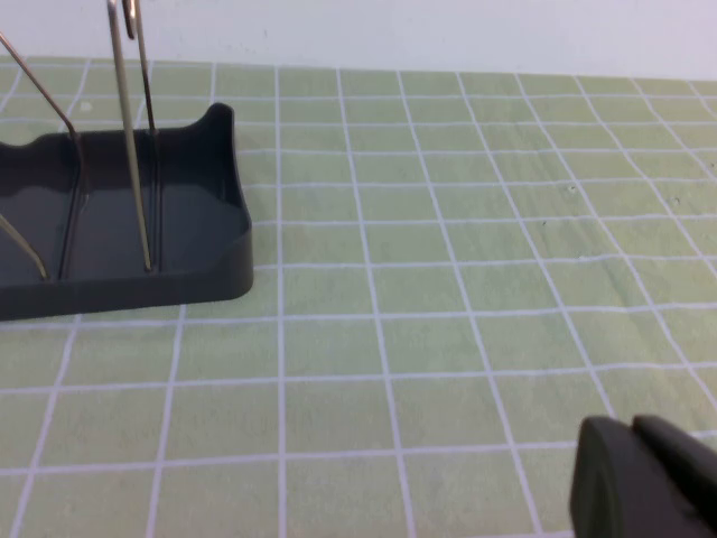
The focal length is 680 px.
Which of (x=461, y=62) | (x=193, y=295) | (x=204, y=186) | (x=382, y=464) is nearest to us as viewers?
(x=382, y=464)

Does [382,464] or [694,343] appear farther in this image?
[694,343]

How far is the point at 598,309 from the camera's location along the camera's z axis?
360 mm

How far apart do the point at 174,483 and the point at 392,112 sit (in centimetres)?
32.6

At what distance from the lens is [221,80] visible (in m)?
0.52

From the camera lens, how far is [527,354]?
1.094 feet

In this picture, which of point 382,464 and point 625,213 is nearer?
point 382,464

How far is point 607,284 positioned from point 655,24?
0.934ft

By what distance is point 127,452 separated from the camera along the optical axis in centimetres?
27.8

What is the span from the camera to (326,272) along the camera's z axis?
14.43 inches

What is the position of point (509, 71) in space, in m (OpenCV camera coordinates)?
(0.126, -0.175, 0.563)

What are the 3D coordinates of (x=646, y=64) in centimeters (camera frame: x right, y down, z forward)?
(24.0, -18.1, 56.7)

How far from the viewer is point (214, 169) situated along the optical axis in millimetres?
423

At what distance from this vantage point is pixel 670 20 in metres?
0.54

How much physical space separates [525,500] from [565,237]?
7.15 inches

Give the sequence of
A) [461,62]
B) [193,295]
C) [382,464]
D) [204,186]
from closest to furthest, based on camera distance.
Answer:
[382,464], [193,295], [204,186], [461,62]

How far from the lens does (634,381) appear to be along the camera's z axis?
1.069ft

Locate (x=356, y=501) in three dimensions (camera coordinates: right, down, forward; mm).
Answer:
(0, 86, 270)

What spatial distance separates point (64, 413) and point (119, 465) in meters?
0.04

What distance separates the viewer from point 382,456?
28.5cm

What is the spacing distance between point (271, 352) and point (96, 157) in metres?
0.19

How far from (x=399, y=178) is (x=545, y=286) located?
122 mm

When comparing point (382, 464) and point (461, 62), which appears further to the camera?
point (461, 62)
